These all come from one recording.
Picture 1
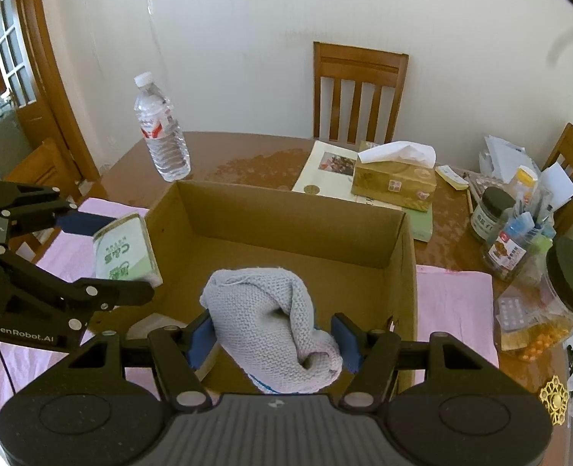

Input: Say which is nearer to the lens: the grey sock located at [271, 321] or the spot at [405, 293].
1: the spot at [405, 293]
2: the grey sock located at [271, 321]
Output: 2
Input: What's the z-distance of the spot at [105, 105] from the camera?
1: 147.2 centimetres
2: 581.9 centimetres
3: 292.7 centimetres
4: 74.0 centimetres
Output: 1
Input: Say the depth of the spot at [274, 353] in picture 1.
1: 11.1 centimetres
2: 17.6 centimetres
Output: 1
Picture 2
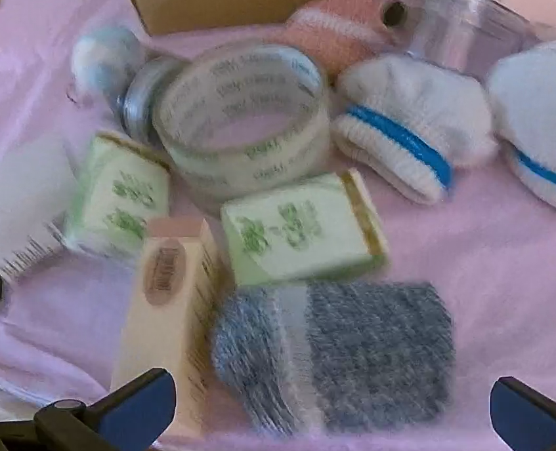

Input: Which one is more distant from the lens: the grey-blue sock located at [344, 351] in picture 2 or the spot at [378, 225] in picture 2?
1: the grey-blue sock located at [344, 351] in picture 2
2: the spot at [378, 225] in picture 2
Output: 2
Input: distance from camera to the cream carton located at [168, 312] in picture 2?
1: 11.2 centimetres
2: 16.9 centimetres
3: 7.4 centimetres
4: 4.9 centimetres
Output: 2
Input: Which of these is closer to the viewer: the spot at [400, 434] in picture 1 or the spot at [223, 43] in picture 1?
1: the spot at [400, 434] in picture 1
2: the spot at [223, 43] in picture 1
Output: 1
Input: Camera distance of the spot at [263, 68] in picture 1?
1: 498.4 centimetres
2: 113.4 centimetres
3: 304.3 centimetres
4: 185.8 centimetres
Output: 2
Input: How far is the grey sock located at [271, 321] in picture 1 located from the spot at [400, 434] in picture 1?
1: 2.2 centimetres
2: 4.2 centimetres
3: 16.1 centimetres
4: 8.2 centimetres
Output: 4
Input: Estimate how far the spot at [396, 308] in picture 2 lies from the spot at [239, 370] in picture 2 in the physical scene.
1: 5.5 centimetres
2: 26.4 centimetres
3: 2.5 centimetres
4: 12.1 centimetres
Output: 1
